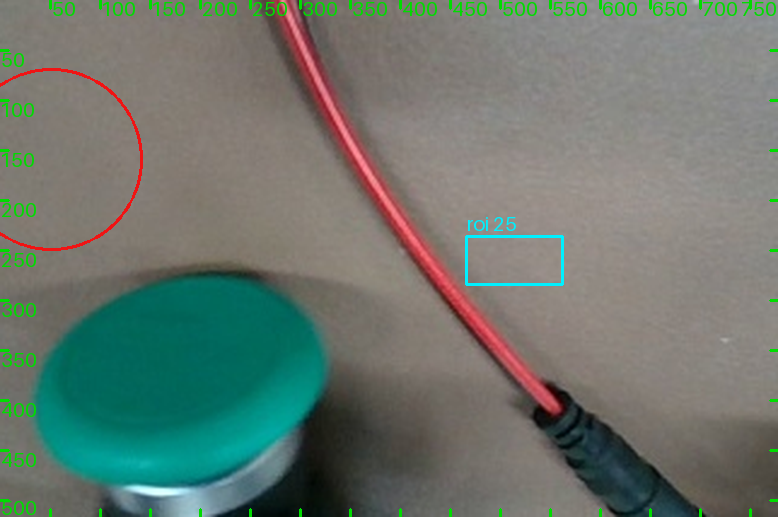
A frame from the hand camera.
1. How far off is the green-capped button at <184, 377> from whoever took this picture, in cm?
12.3 cm.
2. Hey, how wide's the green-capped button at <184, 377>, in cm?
3.9 cm.
